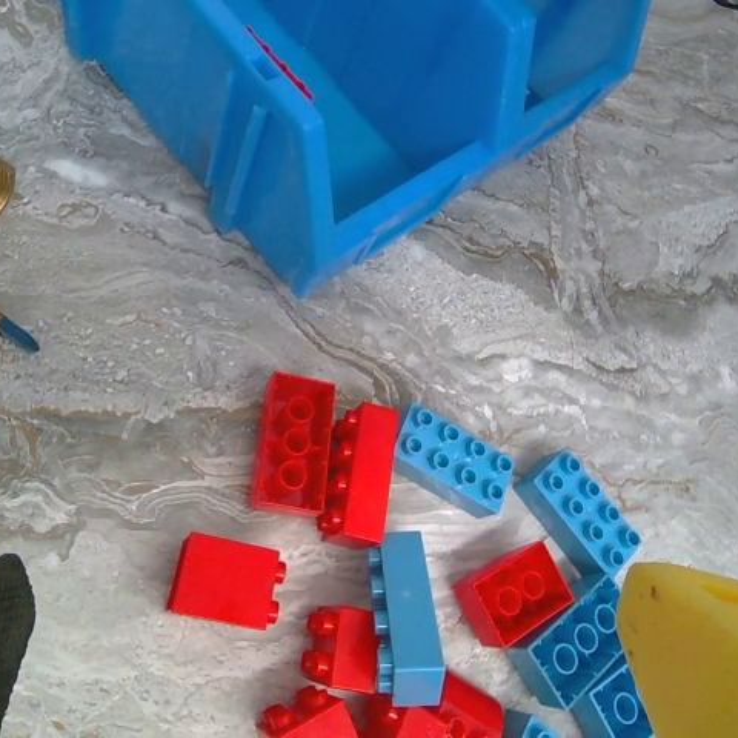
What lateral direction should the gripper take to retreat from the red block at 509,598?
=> left
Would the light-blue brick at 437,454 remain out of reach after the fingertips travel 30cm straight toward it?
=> no
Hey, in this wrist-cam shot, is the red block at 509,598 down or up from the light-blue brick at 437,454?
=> down
